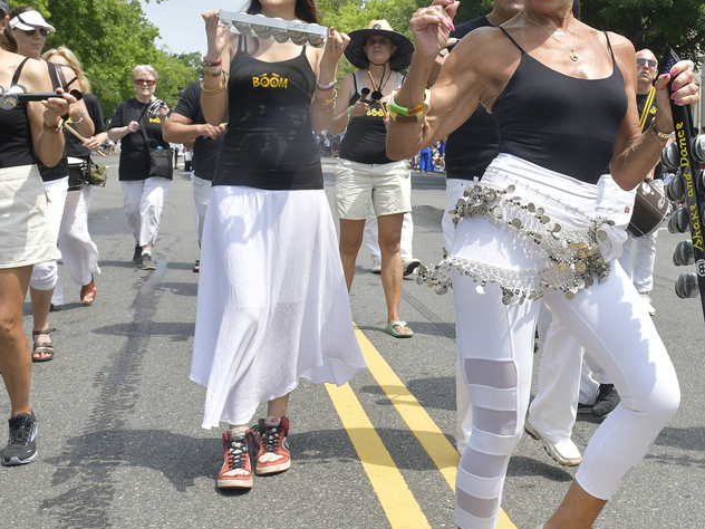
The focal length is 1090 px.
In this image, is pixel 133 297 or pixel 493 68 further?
pixel 133 297

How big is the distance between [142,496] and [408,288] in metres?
5.56

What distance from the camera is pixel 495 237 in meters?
2.89

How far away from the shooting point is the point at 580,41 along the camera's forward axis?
10.0ft

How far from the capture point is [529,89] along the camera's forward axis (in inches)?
114

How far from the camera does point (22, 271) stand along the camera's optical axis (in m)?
4.86

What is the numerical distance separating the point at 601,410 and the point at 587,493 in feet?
8.65

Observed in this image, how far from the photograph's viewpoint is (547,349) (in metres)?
4.47

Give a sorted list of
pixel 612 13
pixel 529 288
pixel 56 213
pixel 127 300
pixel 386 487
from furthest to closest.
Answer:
pixel 612 13 > pixel 127 300 > pixel 56 213 > pixel 386 487 > pixel 529 288

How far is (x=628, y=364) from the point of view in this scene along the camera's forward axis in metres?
2.88

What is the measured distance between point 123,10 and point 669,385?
5152cm

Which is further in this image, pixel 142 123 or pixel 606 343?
pixel 142 123

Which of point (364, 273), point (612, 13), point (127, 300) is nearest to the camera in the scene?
point (127, 300)

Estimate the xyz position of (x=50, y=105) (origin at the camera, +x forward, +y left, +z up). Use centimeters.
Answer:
(477, 124, 68)

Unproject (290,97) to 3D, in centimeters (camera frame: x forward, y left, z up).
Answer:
(460, 25, 70)

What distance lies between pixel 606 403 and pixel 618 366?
9.19 ft

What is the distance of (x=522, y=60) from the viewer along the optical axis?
2.94m

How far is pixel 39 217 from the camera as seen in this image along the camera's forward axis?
4.88 metres

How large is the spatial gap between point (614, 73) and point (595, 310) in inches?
27.4

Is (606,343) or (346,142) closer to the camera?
(606,343)

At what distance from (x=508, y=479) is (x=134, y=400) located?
228 cm

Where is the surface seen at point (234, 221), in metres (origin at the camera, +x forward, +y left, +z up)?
(4.53, 0.46, 0.18)

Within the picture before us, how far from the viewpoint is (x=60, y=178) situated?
731 cm
